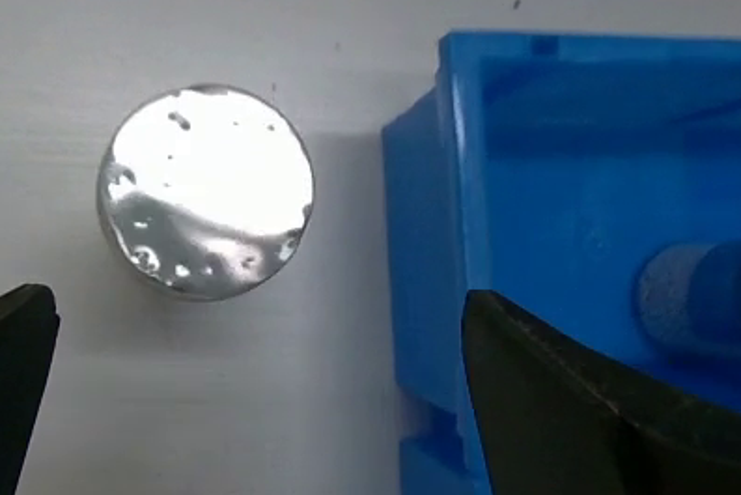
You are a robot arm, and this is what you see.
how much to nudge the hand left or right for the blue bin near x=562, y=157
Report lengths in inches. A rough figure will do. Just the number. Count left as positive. -6
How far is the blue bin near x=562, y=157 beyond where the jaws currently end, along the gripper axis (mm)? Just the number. 186
